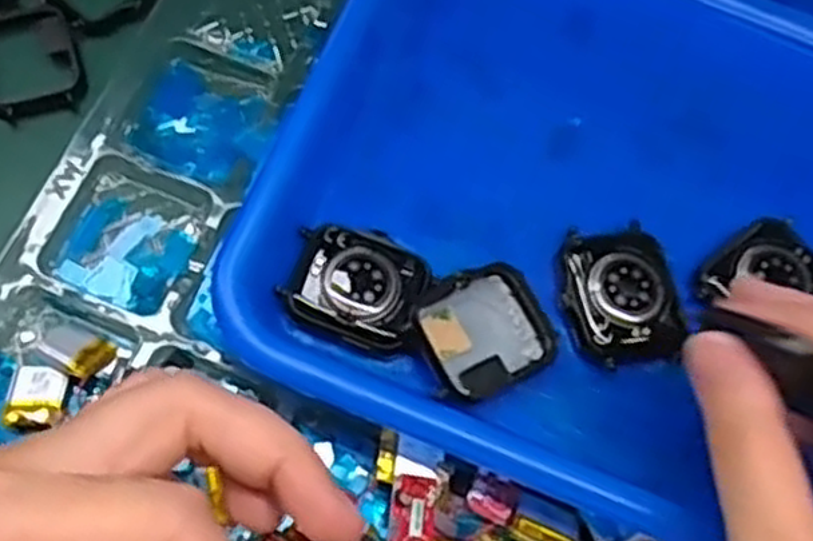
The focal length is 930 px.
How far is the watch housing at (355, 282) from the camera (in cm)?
29.4
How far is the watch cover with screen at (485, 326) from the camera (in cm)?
29.0
